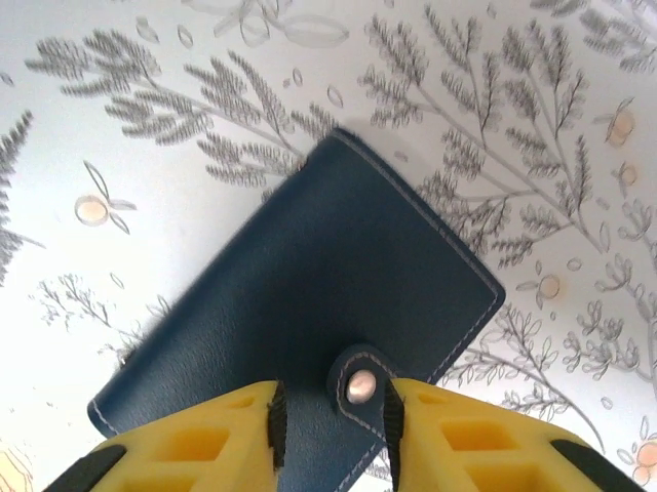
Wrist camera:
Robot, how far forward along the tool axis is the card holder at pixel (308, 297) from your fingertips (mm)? 30
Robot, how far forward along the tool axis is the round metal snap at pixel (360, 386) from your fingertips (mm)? 16
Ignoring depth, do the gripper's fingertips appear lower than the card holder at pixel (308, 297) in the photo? yes
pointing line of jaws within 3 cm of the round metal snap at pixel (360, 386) yes
